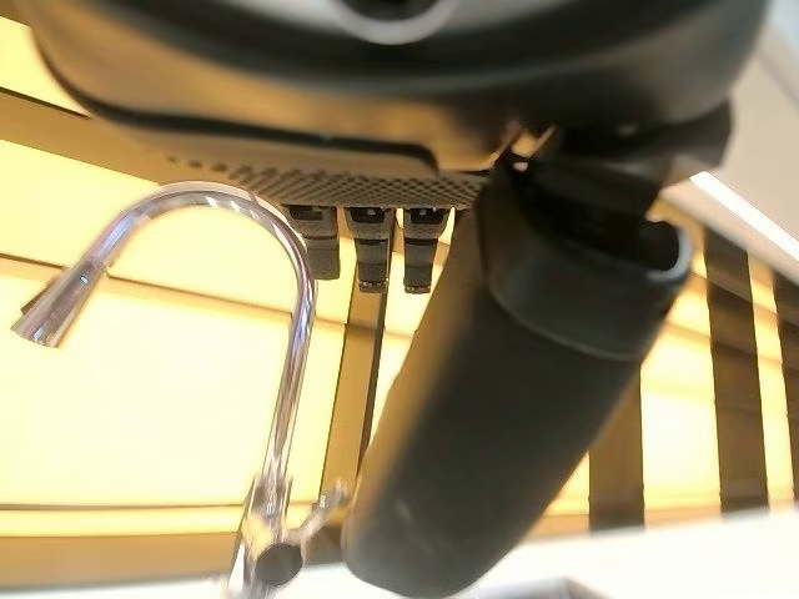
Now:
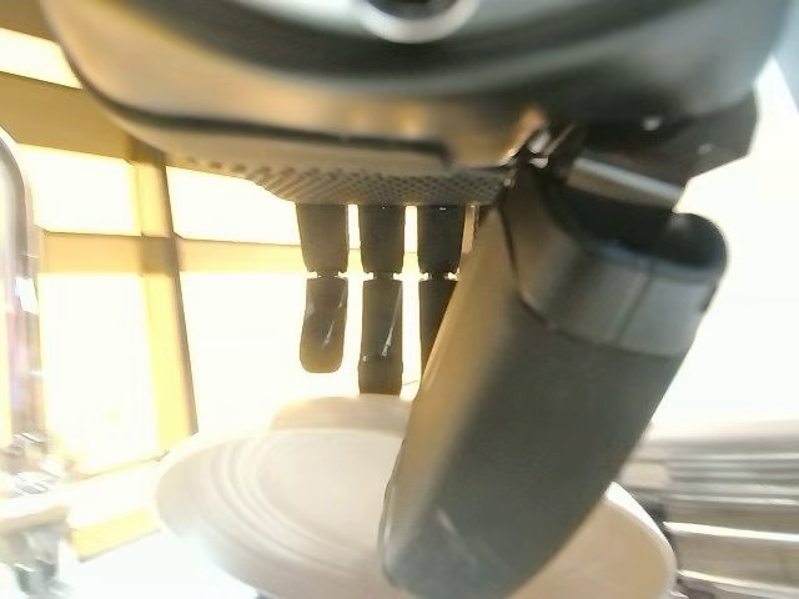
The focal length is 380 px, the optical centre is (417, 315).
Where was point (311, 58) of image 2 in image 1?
on the gripper
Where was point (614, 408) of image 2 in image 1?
on the gripper
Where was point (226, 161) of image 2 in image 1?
on the gripper
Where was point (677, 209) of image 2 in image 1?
on the gripper
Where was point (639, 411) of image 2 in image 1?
on the gripper
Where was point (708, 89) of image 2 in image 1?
on the gripper
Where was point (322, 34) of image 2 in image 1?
on the gripper
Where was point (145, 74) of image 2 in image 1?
on the gripper
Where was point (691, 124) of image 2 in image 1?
on the gripper
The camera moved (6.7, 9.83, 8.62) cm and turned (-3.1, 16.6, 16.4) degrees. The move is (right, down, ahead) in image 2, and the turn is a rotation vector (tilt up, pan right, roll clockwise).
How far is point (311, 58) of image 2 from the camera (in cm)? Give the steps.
In image 1: it moves with the camera, so can't triangulate
Estimated depth ≈ 4.3 cm
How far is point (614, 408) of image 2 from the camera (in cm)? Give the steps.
In image 1: it moves with the camera, so can't triangulate
Estimated depth ≈ 5.9 cm
